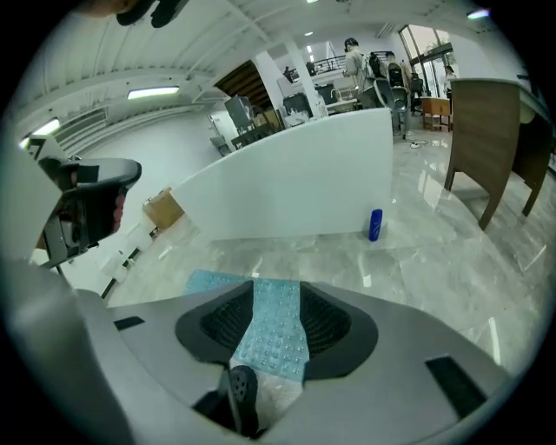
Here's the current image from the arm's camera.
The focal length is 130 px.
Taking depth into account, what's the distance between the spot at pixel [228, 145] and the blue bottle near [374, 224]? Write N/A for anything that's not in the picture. About 538.9 centimeters
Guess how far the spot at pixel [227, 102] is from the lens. About 271.1 centimeters
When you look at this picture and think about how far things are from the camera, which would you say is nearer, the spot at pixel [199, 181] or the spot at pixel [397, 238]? The spot at pixel [397, 238]
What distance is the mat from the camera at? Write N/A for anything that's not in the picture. About 43.7 centimeters
